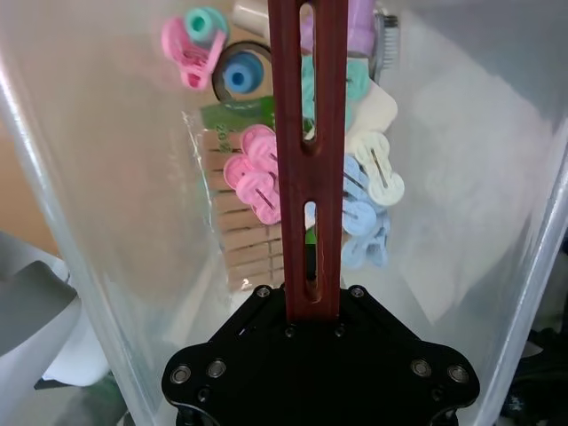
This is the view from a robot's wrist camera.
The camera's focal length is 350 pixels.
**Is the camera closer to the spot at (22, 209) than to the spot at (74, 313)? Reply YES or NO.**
YES

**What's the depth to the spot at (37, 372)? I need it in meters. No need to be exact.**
0.53

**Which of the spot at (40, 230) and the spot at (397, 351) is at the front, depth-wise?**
spot at (397, 351)

